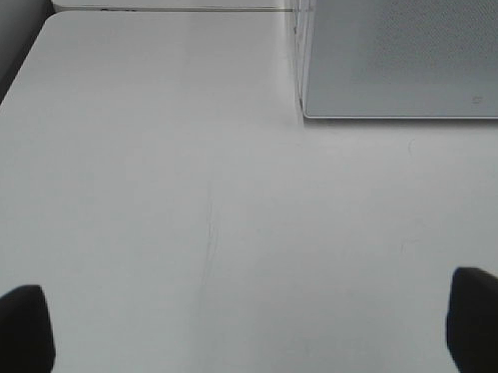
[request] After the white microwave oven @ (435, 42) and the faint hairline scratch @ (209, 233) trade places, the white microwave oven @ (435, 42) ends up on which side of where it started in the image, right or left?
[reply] left
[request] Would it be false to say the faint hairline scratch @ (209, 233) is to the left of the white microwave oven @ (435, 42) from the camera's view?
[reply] no
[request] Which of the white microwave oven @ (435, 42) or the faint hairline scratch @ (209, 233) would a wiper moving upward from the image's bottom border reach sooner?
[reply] the faint hairline scratch
